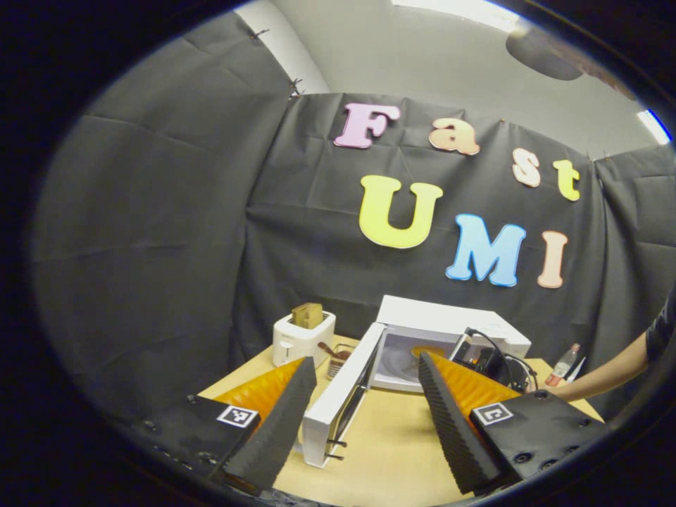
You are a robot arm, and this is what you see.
1. Tell me the distance from the camera to the white microwave located at x=451, y=320. Reply in plain English.
Relative to the camera, the white microwave located at x=451, y=320 sits at a depth of 21.5 inches.
2. distance camera the spot at pixel x=455, y=167
Reply in plain English.
The spot at pixel x=455, y=167 lies at roughly 33.8 inches from the camera.
3. How far into the scene is the white toaster located at x=301, y=340, counting from the camera? Reply in plain English.
The image puts the white toaster located at x=301, y=340 at a depth of 21.3 inches.
4. Camera-to-spot at pixel x=241, y=287 range? Reply in plain English.
The range from the camera to the spot at pixel x=241, y=287 is 39.6 inches.
